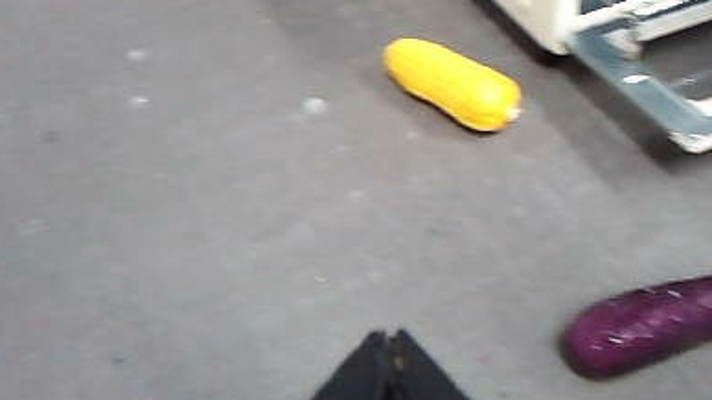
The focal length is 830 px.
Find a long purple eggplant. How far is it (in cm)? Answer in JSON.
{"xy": [677, 319], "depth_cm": 46.4}
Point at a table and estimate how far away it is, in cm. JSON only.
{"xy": [63, 225], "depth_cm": 59.3}
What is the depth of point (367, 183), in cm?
60.8
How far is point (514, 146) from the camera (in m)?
0.627
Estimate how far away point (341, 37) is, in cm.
74.9
